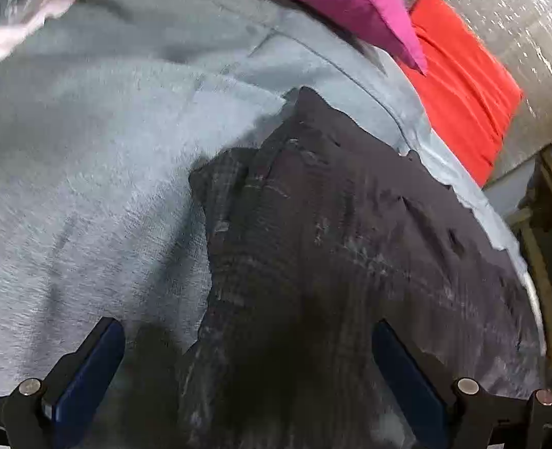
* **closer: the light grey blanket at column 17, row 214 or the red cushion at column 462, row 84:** the light grey blanket
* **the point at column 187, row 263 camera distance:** 14.6 centimeters
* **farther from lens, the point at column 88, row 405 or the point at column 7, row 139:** the point at column 7, row 139
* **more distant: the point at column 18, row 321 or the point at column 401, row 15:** the point at column 401, row 15
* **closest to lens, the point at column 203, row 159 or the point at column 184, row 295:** the point at column 184, row 295
